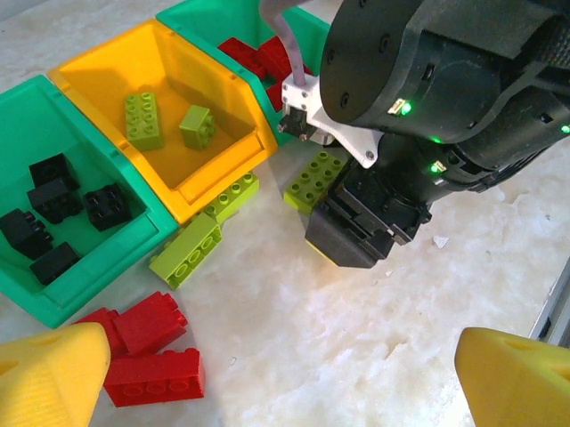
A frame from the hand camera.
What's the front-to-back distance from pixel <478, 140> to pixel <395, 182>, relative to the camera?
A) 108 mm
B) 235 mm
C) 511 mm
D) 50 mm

D

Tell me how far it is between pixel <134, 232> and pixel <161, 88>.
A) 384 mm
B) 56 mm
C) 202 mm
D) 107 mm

C

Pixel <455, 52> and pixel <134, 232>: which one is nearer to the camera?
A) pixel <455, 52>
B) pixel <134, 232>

A

